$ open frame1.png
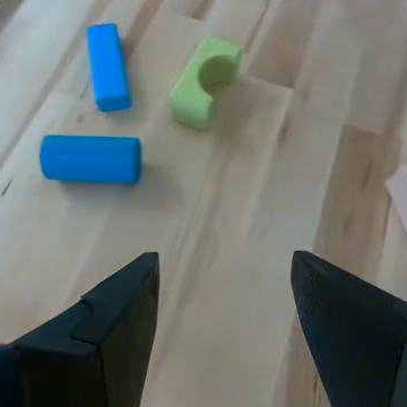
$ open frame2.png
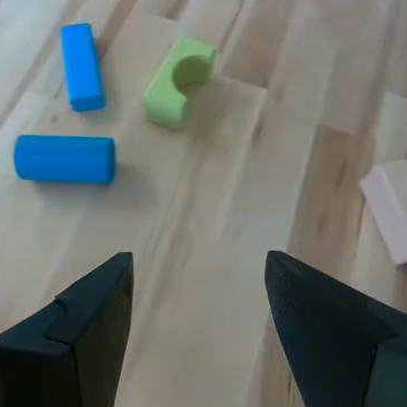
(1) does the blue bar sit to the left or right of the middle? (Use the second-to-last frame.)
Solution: left
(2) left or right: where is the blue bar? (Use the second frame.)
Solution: left
